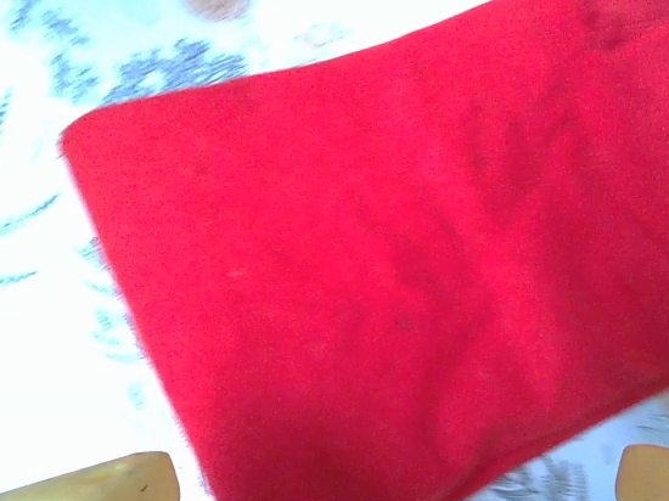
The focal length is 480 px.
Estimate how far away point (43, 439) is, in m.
0.147
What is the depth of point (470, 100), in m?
0.171
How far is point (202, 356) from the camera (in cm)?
13.7
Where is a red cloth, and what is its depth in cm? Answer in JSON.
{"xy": [406, 260], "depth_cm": 15.6}
